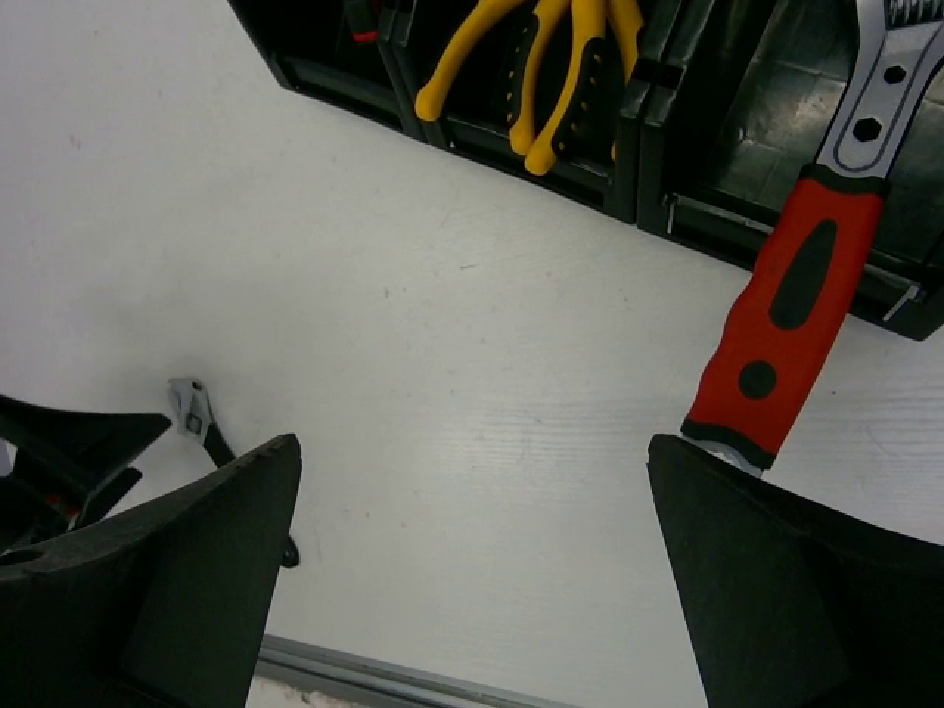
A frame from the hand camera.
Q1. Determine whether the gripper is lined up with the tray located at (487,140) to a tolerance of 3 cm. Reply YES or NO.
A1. YES

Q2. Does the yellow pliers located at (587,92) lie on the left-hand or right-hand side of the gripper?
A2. Right

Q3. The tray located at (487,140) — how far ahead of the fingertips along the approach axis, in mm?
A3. Approximately 178 mm

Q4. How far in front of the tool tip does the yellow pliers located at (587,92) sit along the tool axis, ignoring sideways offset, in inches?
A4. Approximately 6.3 in

